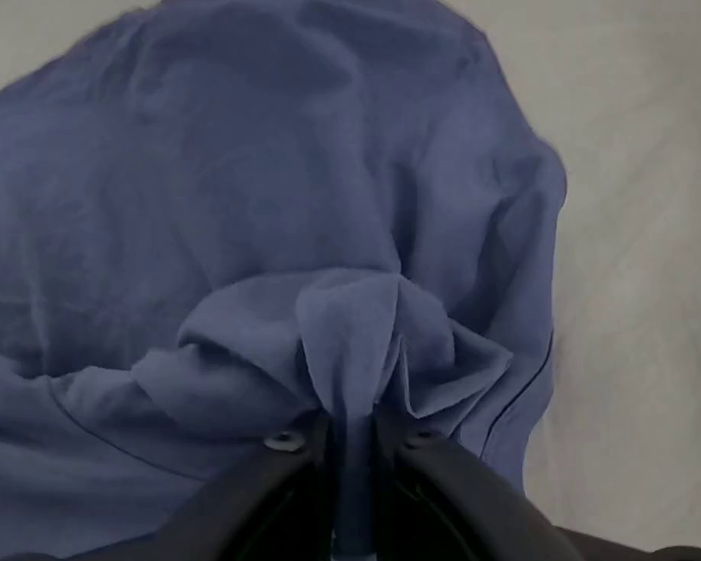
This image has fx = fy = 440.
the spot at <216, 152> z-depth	176 mm
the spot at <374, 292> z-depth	123 mm
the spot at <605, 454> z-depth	130 mm
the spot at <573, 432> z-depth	134 mm
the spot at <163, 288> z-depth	163 mm
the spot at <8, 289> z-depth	174 mm
